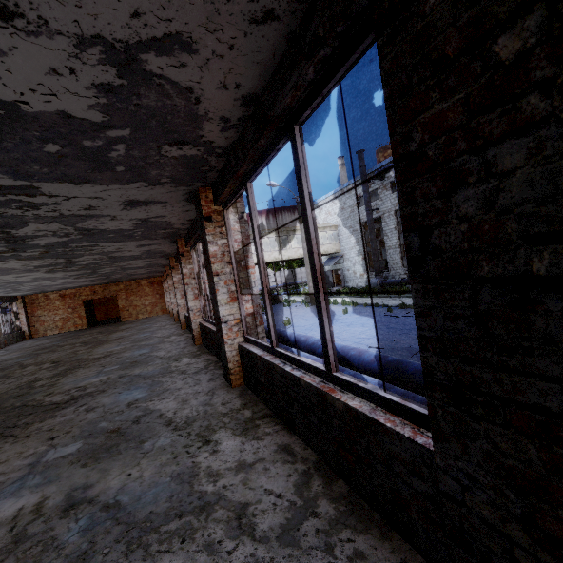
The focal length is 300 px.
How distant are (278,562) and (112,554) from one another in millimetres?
1138

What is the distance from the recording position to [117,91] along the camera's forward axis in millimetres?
2295

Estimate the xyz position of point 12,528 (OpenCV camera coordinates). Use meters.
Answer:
(-2.15, 1.98, 2.35)

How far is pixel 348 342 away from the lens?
11.3m

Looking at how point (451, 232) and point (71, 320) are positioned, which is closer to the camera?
point (451, 232)

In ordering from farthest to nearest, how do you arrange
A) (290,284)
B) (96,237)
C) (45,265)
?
(290,284)
(45,265)
(96,237)

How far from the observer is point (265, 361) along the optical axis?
3.66 meters

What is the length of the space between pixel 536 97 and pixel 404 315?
15.3m

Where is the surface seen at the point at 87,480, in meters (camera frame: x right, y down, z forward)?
(-1.87, 1.92, 2.85)

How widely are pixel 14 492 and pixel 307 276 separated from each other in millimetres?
22812

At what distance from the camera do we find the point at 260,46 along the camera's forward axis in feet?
6.88

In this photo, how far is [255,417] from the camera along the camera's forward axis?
3.65 metres

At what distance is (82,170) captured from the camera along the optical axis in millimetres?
3493

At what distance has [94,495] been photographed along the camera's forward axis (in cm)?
260

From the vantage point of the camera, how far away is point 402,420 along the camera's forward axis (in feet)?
5.83

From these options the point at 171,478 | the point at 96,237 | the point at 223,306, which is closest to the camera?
the point at 171,478

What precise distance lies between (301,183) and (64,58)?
5.65 feet

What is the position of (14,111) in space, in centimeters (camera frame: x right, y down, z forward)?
(-203, -129, 232)

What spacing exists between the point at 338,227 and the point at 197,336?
28.7 meters

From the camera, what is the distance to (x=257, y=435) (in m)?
3.23

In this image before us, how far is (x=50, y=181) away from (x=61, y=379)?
573cm

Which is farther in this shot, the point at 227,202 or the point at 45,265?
the point at 45,265

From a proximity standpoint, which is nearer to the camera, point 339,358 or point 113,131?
point 113,131
